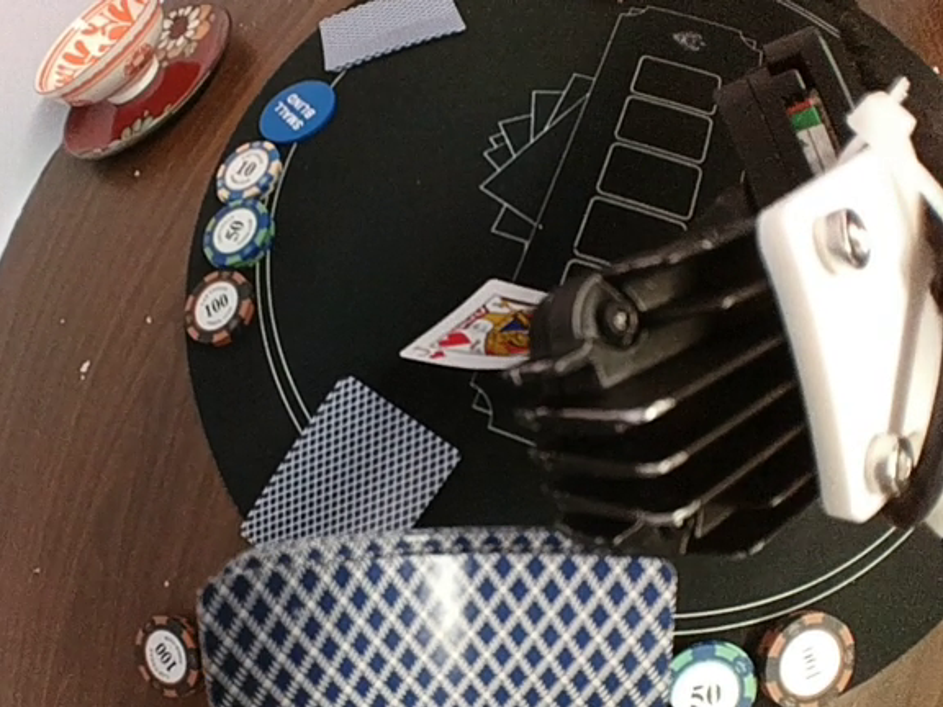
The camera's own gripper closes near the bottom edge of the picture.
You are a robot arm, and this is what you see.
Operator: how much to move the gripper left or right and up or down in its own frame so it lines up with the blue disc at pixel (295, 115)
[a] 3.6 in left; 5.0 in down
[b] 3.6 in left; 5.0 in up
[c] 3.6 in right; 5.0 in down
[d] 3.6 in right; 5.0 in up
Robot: [b]
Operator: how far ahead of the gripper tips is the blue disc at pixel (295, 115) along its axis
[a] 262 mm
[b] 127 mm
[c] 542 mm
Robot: [a]
